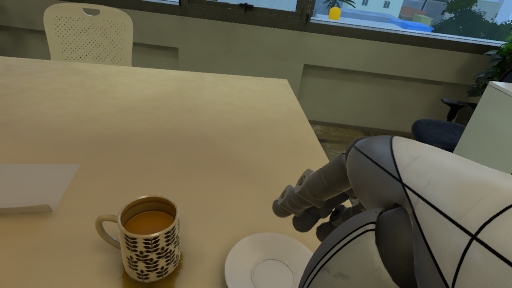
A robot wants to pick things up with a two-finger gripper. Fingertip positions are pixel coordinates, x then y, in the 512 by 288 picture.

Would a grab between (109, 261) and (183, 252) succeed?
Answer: No

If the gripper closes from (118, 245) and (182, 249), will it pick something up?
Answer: Yes

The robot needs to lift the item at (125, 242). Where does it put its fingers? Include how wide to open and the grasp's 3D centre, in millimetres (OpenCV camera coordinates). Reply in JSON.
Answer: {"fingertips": [[117, 249], [183, 237]], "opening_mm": 90, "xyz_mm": [-151, 144, 447]}

